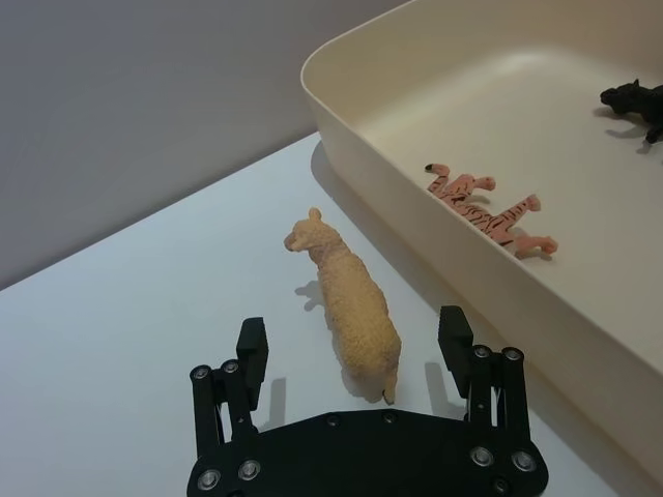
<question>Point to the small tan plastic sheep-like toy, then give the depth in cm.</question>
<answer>(347,304), 17.2 cm</answer>
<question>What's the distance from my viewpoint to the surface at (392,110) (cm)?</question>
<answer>Around 33.2 cm.</answer>
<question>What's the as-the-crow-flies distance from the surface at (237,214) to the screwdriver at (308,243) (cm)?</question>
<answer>Not in this picture.</answer>
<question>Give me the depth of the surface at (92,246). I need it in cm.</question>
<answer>Around 30.2 cm.</answer>
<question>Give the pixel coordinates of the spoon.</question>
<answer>Spoon not visible.</answer>
